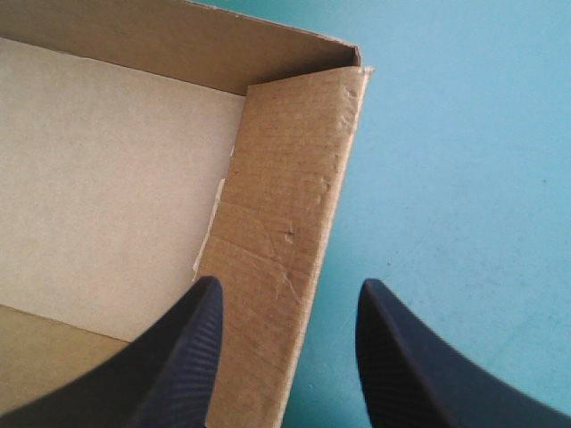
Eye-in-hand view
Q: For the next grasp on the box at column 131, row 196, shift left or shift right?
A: Looks like left.
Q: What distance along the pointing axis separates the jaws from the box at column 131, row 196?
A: Approx. 171 millimeters.
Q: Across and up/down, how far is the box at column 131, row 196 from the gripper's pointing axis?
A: Go 103 millimeters left and 33 millimeters down.
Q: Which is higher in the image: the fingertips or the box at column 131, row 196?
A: The box at column 131, row 196 is higher in the image.
